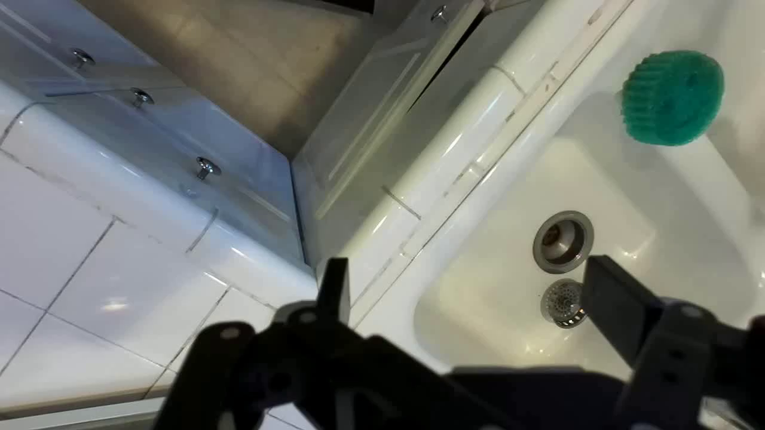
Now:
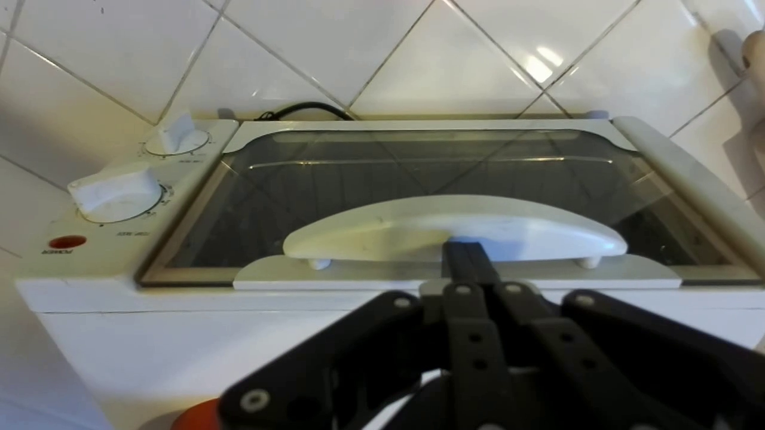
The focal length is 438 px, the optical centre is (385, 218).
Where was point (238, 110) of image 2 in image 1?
out of view
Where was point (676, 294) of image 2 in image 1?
out of view
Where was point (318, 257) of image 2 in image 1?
out of view
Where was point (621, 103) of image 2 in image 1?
hidden
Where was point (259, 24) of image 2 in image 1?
out of view
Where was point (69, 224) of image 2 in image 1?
out of view
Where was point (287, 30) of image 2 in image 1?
out of view
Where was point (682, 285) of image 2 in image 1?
out of view
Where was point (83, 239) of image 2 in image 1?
out of view
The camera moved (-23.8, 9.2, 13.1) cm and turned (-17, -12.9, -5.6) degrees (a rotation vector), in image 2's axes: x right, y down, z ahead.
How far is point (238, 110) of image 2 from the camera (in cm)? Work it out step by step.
Match in image 1: out of view, so can't triangulate
Estimated depth ≈ 35.6 cm
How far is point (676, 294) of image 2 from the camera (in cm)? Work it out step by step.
Match in image 1: out of view, so can't triangulate
Estimated depth ≈ 18.8 cm
